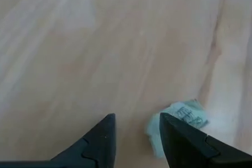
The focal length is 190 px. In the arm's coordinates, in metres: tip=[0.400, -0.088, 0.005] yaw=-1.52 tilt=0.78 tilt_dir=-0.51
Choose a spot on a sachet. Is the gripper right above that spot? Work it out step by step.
Sachet: pixel (154, 136)
Where the gripper would land: (132, 119)
Error right in the picture ~ 0.015 m
Error up in the picture ~ -0.010 m
Picture right, in the arm's axes = (cos(yaw), sin(yaw)) = (cos(-1.52), sin(-1.52)) = (0.051, -0.999)
Picture up, in the arm's axes = (-sin(yaw), cos(yaw)) = (0.999, 0.051)
Move = error right * picture right + error up * picture up = 0.015 * (0.051, -0.999) + (-0.010) * (0.999, 0.051) = (-0.009, -0.015) m
Goal = tip + move = (0.400, -0.088) + (-0.009, -0.015) = (0.391, -0.103) m
Distance to move = sqrt((-0.009)**2 + (-0.015)**2) = 0.017 m
Lined up (within 0.02 m)? 0.017 < 0.02, so yes
